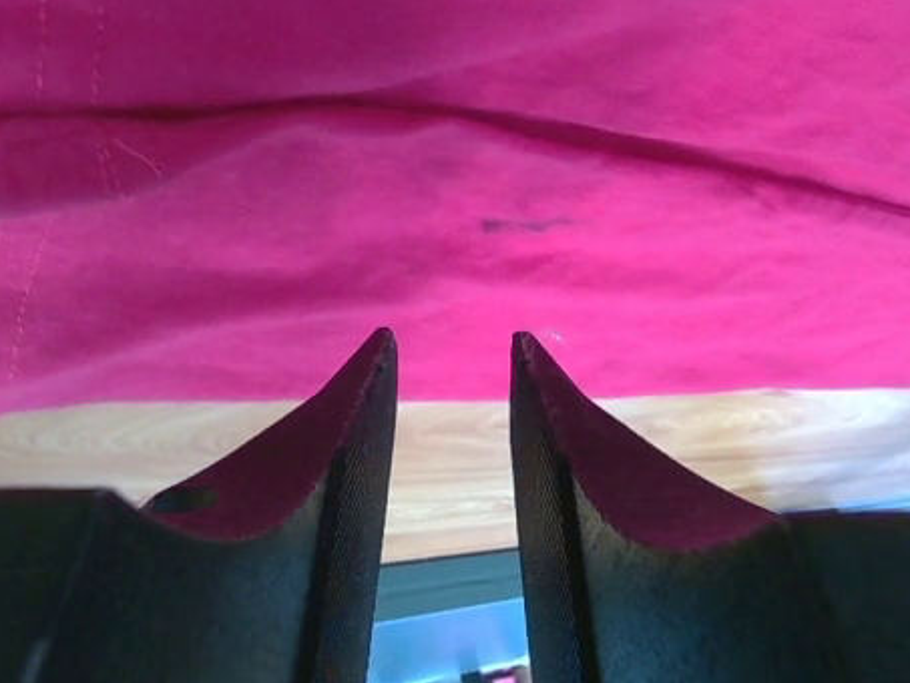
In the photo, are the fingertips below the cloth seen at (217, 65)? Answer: Yes.
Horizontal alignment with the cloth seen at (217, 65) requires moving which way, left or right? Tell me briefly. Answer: For the cloth seen at (217, 65), it's left.
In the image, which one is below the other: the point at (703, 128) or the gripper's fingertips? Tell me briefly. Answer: The gripper's fingertips appear below the point at (703, 128) in the image.
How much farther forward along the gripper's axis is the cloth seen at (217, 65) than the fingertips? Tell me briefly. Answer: Around 1.2 cm forward.
